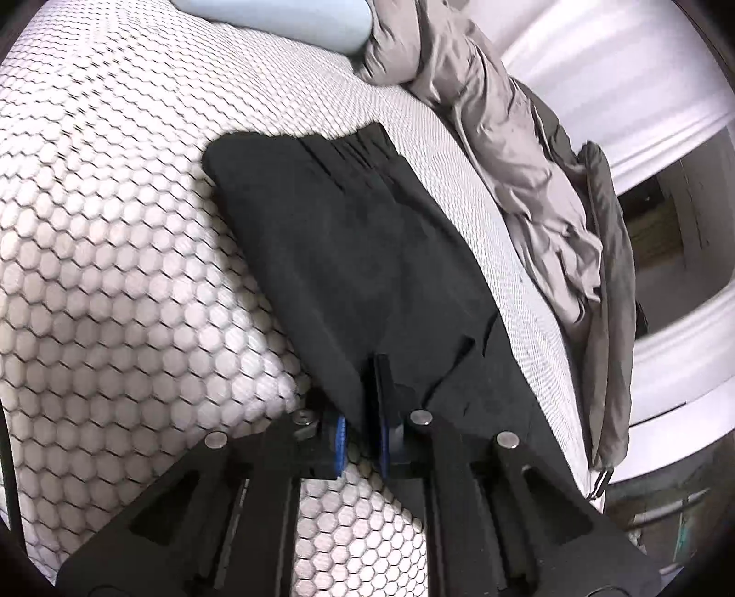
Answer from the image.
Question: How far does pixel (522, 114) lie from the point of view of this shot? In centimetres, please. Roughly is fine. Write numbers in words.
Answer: fifty-three centimetres

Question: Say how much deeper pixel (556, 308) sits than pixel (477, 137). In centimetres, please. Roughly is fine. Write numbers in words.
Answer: eight centimetres

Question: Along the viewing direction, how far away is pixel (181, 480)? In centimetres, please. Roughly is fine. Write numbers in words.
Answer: five centimetres

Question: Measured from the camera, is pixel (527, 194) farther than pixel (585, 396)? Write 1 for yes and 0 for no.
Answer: 0

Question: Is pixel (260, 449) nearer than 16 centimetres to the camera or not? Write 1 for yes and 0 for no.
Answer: 1

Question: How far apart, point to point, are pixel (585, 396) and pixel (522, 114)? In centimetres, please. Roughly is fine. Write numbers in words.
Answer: eighty-one centimetres

